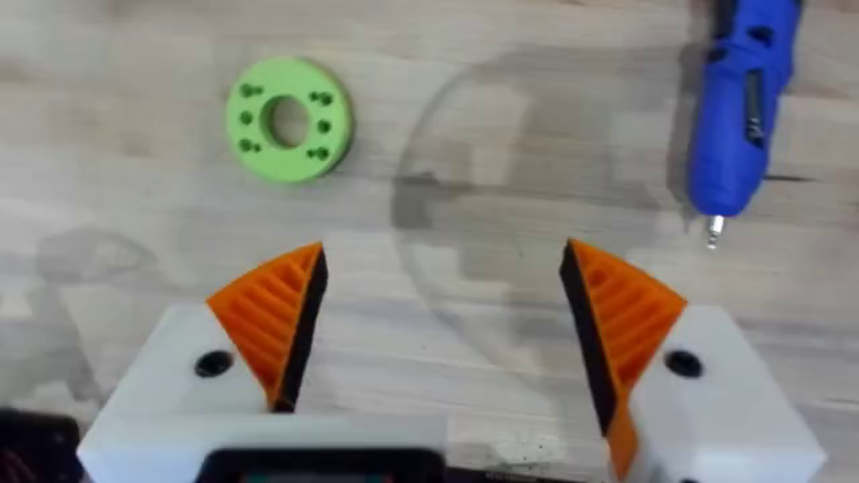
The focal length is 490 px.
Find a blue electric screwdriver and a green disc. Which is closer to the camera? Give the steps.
Blue electric screwdriver: pixel (749, 58), depth: about 30.4 cm
Green disc: pixel (282, 78), depth: about 34.5 cm
Compare the depths: 30.4 < 34.5
Closer: blue electric screwdriver
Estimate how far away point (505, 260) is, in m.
0.386
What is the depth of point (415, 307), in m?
0.400
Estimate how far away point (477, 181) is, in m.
0.373
